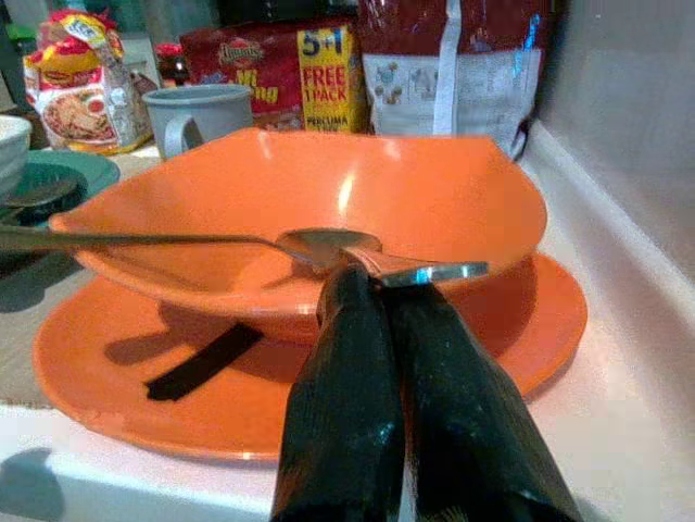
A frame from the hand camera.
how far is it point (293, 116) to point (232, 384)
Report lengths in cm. 32.9cm
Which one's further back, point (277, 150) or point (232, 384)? point (277, 150)
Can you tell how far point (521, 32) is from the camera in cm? 35.2cm
